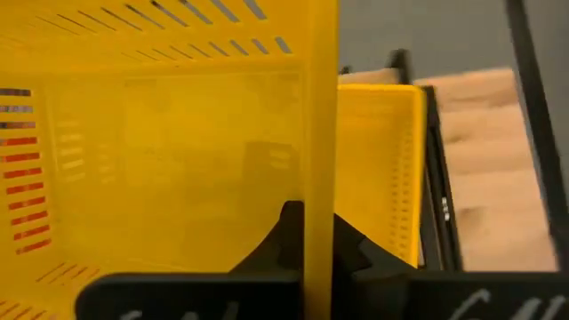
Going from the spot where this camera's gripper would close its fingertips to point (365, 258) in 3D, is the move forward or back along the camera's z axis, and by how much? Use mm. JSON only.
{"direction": "back", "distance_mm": 45}

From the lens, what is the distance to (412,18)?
123.0 cm

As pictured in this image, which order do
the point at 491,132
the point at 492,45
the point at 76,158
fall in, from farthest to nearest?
the point at 492,45
the point at 491,132
the point at 76,158

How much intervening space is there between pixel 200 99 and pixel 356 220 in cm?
17.8

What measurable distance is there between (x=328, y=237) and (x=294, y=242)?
13 mm

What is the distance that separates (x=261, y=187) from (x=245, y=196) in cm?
1.2

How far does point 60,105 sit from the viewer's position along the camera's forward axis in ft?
0.69

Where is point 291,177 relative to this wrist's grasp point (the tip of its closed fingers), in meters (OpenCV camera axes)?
(-0.005, -0.010, 0.059)

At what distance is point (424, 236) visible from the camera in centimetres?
39.6

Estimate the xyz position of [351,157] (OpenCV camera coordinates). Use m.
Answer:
(0.066, -0.004, 0.274)

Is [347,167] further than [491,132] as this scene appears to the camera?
No

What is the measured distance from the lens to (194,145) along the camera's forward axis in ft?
0.60

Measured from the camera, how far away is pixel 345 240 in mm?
73

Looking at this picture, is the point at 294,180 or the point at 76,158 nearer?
the point at 294,180

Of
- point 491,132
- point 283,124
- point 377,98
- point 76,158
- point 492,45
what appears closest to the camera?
point 283,124

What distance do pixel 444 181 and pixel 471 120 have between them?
103 mm

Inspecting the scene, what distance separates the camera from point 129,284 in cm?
3.5

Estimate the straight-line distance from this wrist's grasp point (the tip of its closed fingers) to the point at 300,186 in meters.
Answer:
0.06

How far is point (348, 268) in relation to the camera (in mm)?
61

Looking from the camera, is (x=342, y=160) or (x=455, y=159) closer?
(x=342, y=160)

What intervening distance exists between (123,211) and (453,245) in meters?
0.39

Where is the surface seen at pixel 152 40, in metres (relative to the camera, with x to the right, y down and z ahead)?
(-0.071, -0.067, 0.159)

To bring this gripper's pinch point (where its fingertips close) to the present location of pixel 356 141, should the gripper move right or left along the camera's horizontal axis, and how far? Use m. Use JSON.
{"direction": "right", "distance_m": 0.060}

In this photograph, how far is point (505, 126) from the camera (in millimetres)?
405

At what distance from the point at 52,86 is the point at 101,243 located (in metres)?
0.12

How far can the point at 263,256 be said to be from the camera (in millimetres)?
64

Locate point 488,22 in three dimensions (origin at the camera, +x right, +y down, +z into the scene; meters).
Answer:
(0.840, -0.567, 1.165)
